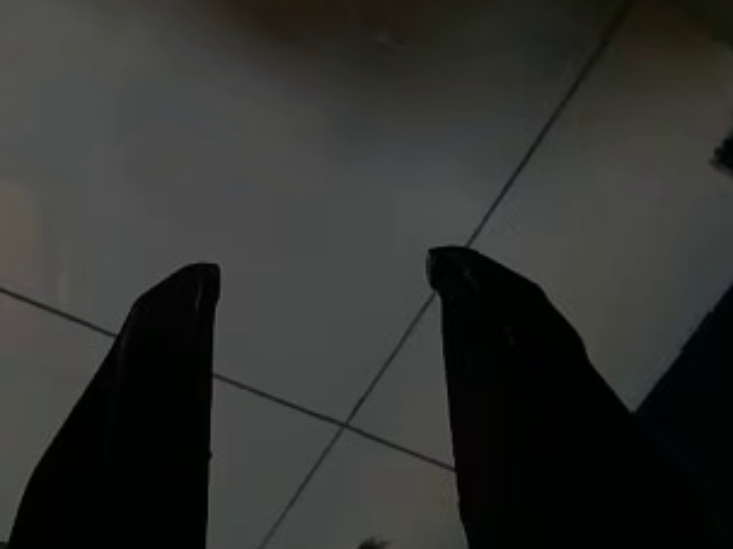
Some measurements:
Depth estimate for the point at (x=286, y=49), please. 25.8 inches
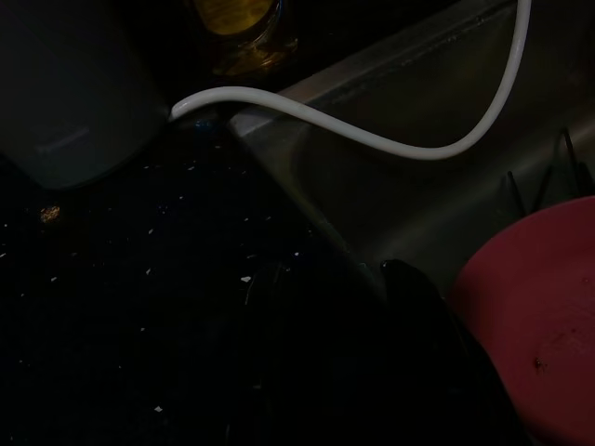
Depth estimate for the point at (x=525, y=316), please. 9.9 inches
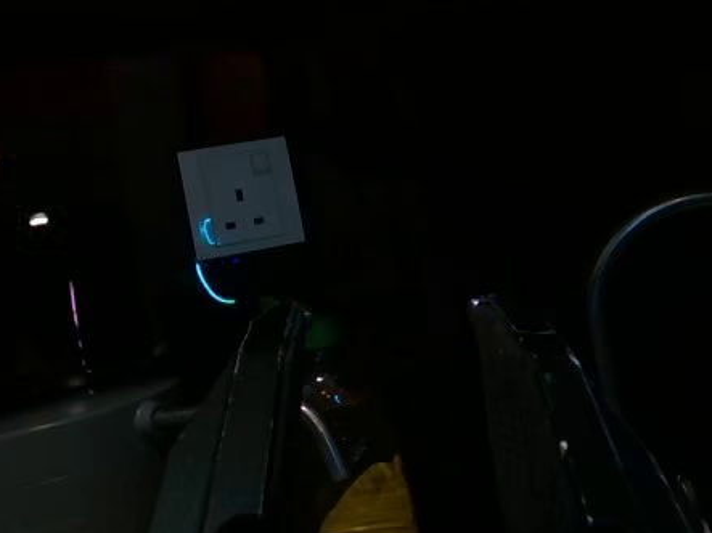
Depth estimate for the point at (x=253, y=211), please. 19.5 inches
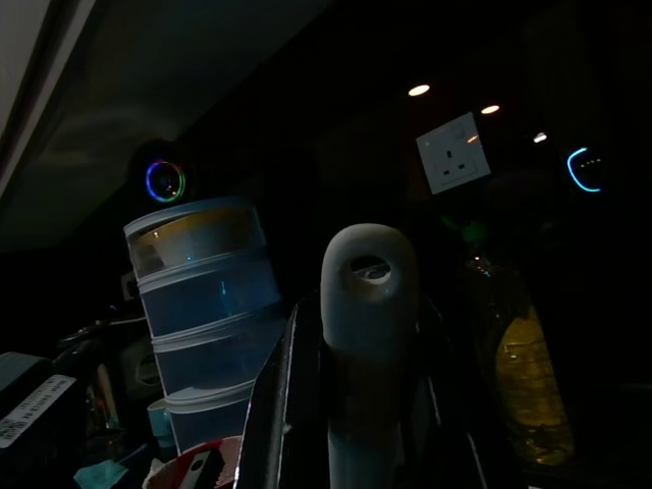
Depth estimate for the point at (x=338, y=261), please. 2.8 inches
